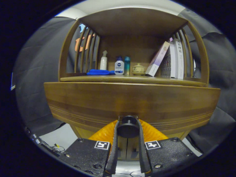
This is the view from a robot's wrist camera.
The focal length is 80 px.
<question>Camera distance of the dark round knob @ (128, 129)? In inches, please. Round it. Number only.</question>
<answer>4</answer>
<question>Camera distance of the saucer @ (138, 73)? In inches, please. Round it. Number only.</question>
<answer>17</answer>
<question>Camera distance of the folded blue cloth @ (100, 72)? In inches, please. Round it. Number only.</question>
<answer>17</answer>
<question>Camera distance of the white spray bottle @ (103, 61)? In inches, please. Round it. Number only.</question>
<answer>20</answer>
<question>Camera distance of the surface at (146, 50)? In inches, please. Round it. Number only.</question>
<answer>19</answer>
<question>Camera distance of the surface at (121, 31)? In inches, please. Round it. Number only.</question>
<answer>17</answer>
